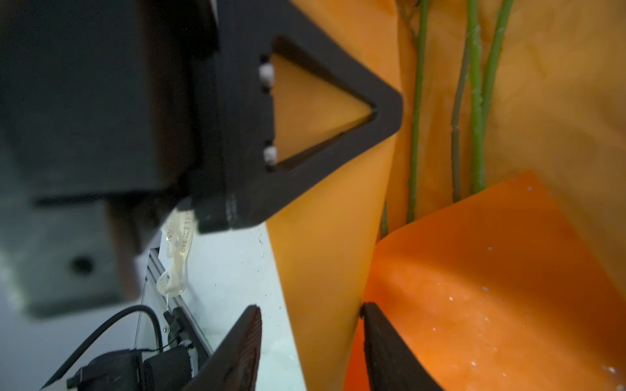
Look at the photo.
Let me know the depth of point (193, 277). 0.386 m
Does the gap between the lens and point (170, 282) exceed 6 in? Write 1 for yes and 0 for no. 1
